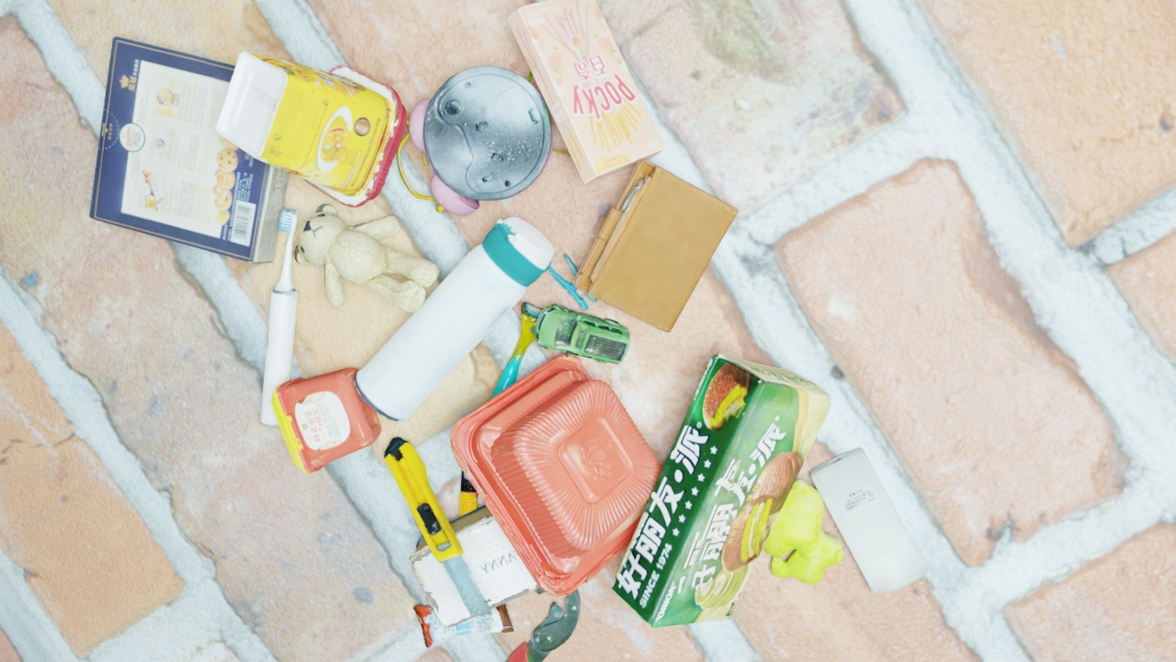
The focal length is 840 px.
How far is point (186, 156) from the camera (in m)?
0.801
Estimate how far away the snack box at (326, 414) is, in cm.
82.8
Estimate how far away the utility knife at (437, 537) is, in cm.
79.4
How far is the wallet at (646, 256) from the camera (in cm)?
76.3
